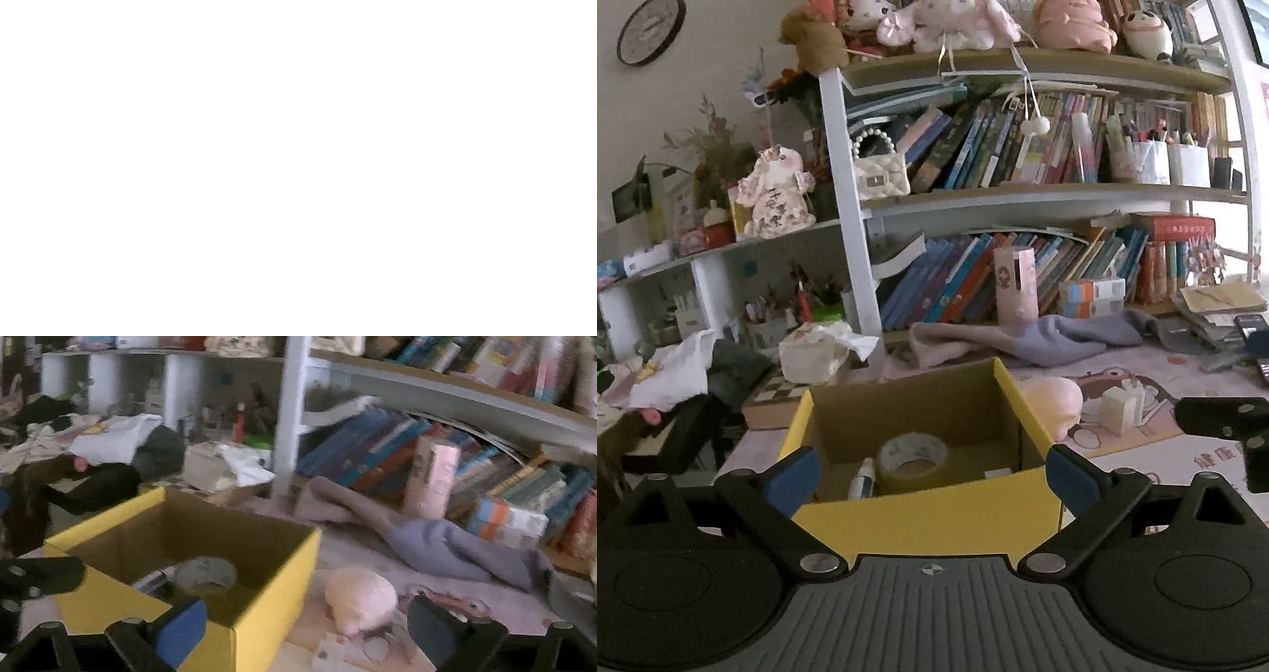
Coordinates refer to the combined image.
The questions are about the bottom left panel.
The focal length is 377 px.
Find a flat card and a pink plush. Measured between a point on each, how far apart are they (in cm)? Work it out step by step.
Flat card: pixel (336, 654), depth ≈ 40.6 cm
Pink plush: pixel (360, 592), depth ≈ 44.0 cm
Gap across the image ≈ 7.3 cm
Depth gap = 44.0 − 40.6 = 3.4 cm
Straight-line distance = √(gap across the image² + depth gap²) = √(7.3² + 3.4²) = 8.1 cm
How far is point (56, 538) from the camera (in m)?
0.34
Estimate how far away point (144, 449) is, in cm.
84.2
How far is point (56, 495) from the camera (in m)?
0.72
